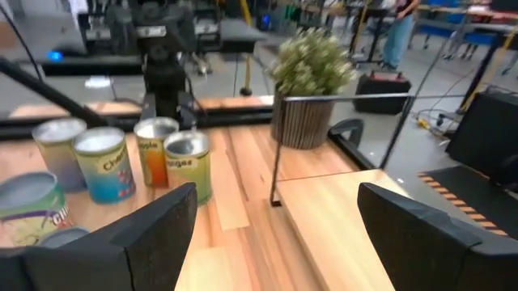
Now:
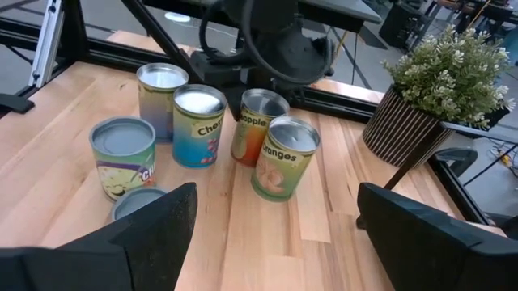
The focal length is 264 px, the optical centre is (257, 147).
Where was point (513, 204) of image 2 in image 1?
[441, 159]
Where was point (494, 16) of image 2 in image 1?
[378, 15]
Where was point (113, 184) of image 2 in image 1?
[24, 236]
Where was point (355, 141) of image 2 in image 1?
[266, 140]
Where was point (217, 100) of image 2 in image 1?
[114, 136]
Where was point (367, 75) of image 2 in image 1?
hidden
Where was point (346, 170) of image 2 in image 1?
[258, 165]
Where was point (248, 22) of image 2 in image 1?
moved
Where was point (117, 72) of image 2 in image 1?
[25, 142]
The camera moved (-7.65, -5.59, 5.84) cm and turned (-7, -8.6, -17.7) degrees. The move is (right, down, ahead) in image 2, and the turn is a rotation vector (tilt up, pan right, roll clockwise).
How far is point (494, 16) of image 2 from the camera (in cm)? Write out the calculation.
Same point in image 1: (378, 15)
Lens distortion: small
Corrected for the turn = (378, 15) rotated by (7, 8.6, 17.7) degrees = (488, 15)
Shift in x = 488 − 494 = -6 px, too small to triangulate
Estimated depth ≈ 319.1 cm
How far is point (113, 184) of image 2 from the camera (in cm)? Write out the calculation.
Same point in image 1: (24, 236)
Lens distortion: small
Corrected for the turn = (24, 236) rotated by (7, 8.6, 17.7) degrees = (80, 135)
Shift in y = 135 − 184 = -49 px
Pixels from centre = 135 − 147 = -12 px
Depth = (focal length × move down − pixels from centre × move ahead) / shift = (264 × (-5.59) − (-12) × 5.84) / (-49) = (-1475.76 − (-70.08)) / (-49) = -1405.68 / (-49) = 28.7 cm
